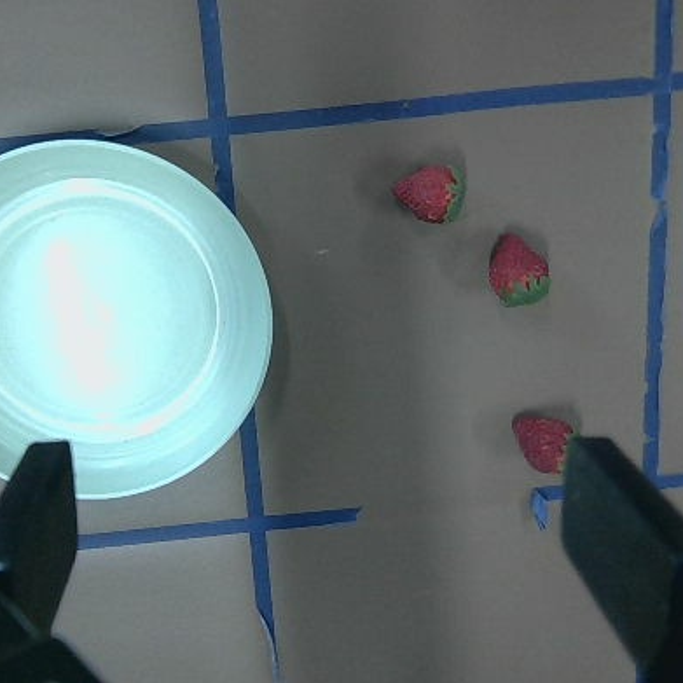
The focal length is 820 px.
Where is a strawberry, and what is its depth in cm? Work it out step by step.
Pixel: (432, 191)
Opposite edges: (393, 194), (463, 194)
Size in pixels = 463 - 393 = 70 px
Actual size ≈ 3.7 cm
Depth = focal length · actual size / size in pixels = 820 · 3.7 / 70 = 43.3 cm
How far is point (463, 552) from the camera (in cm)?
50.2
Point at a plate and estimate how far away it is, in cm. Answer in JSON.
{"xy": [82, 301], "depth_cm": 45.0}
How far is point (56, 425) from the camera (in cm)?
46.4
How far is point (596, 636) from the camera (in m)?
0.519
